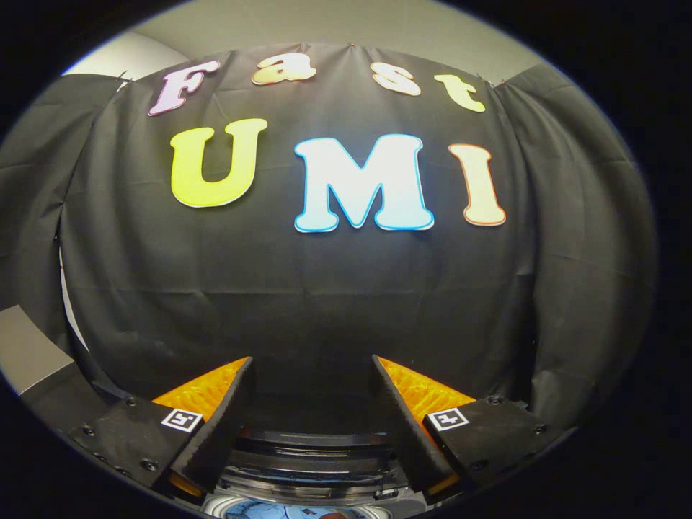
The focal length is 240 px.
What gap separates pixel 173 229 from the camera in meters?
0.544

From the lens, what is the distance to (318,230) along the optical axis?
0.590 meters

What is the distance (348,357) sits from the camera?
61.5 cm

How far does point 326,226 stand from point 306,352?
401mm

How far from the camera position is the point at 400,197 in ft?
1.928

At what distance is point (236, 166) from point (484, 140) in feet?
2.621

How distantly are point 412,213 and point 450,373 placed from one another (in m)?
0.592

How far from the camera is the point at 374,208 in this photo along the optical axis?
0.590 meters

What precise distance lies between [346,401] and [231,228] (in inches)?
27.49

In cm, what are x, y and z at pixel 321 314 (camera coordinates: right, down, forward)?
(-6.2, 16.6, 60.3)

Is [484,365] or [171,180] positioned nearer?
[171,180]

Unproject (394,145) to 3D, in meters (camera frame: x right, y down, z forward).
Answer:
(0.144, -0.361, 0.578)

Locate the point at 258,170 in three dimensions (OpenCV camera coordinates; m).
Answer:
(-0.231, -0.284, 0.572)

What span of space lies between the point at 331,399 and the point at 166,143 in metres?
1.103

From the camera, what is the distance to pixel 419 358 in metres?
0.627

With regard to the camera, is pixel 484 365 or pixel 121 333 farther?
pixel 484 365

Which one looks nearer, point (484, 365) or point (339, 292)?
point (339, 292)

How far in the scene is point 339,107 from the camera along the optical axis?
0.570m

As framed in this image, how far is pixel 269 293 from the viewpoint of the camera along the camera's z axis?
23.38 inches

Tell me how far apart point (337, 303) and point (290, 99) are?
2.384ft

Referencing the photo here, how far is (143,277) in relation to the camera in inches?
20.35
